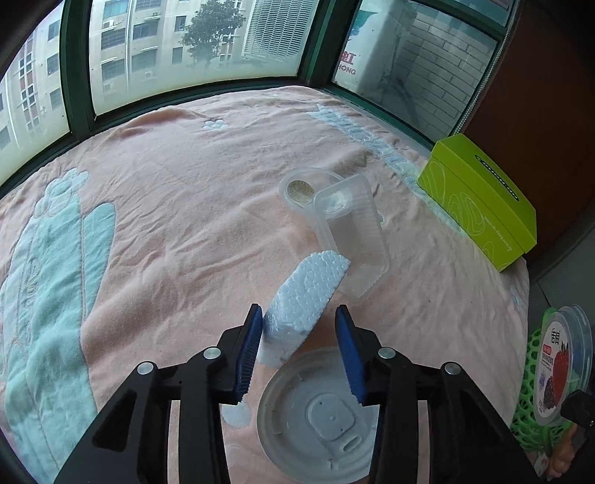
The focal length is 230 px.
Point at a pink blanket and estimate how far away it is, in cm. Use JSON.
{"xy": [167, 223], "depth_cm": 18.3}
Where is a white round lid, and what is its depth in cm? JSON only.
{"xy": [316, 417], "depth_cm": 12.0}
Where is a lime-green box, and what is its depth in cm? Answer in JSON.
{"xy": [480, 201], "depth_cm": 24.2}
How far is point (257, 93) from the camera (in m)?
0.417
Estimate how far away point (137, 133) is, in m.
0.257
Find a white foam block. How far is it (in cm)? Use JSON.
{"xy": [309, 287], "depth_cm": 11.8}
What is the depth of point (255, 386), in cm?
12.9
